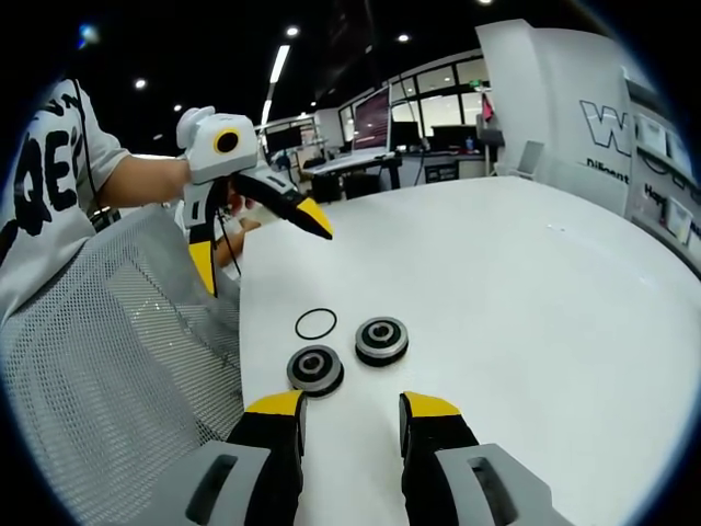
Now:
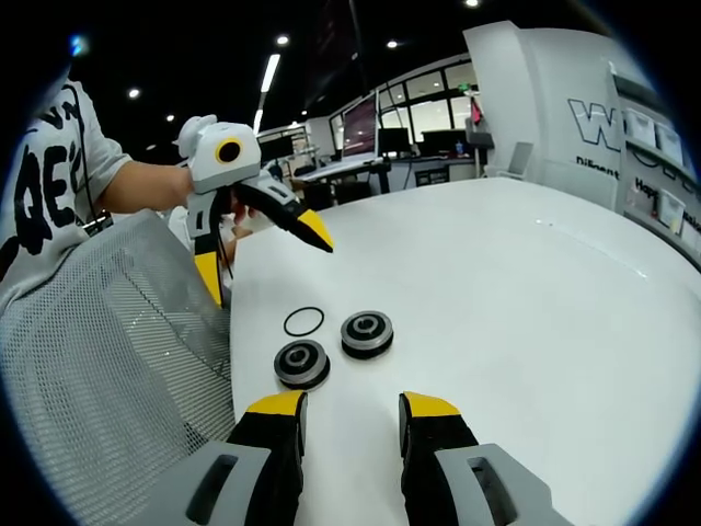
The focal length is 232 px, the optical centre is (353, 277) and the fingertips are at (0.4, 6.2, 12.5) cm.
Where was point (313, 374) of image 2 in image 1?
[328, 382]
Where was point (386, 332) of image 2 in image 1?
[401, 341]
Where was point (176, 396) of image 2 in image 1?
[186, 390]
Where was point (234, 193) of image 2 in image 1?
[232, 184]
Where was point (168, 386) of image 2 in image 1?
[176, 380]
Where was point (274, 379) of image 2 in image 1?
[287, 385]
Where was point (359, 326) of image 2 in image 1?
[375, 333]
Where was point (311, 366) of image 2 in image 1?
[326, 374]
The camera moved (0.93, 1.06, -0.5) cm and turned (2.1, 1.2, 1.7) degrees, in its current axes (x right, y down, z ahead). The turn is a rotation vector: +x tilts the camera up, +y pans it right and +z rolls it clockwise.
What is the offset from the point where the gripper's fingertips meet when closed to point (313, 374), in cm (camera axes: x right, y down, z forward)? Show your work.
Same point in image 1: (328, 382)
Lens distortion: small
Corrected for the turn = (328, 382) rotated by (-2.1, -1.2, -1.7) degrees = (326, 393)
Parallax in y = 393 − 374 = 19 px
Pixels from centre = 393 − 277 = 116 px
Depth = (focal length × move down − pixels from centre × move ahead) ÷ parallax = (232 × 1.06 − 116 × (-0.5)) ÷ 19 = (245.92 − (-58)) ÷ 19 = 303.92 ÷ 19 = 16.0 cm
Right of the camera ≈ -3.0 cm
Down from the camera ≈ 7.2 cm
Offset = (right, down, depth) − fingertips = (-3.0, 7.2, 16.0) − (0.4, 6.2, 12.5) = (-3.4, 1.0, 3.5) cm
Is that point where the fingertips would close? no
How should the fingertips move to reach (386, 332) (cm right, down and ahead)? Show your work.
Same point in image 1: (401, 341)
Lens distortion: small
Corrected for the turn = (401, 341) rotated by (-2.1, -1.2, -1.7) degrees = (398, 349)
Parallax in y = 349 − 332 = 17 px
Pixels from centre = 349 − 277 = 72 px
Depth = (focal length × move down − pixels from centre × move ahead) ÷ parallax = (232 × 1.06 − 72 × (-0.5)) ÷ 17 = (245.92 − (-36)) ÷ 17 = 281.92 ÷ 17 = 16.6 cm
Right of the camera = (x − centre x) × depth ÷ focal length = (386 − 353) × 16.6 ÷ 232 = 2.4 cm
Down from the camera = (y − centre y) × depth ÷ focal length = (332 − 277) × 16.6 ÷ 232 = 3.9 cm
Offset = (right, down, depth) − fingertips = (2.4, 3.9, 16.6) − (0.4, 6.2, 12.5) = (2.0, -2.3, 4.1) cm
Is that point where the fingertips would close? no
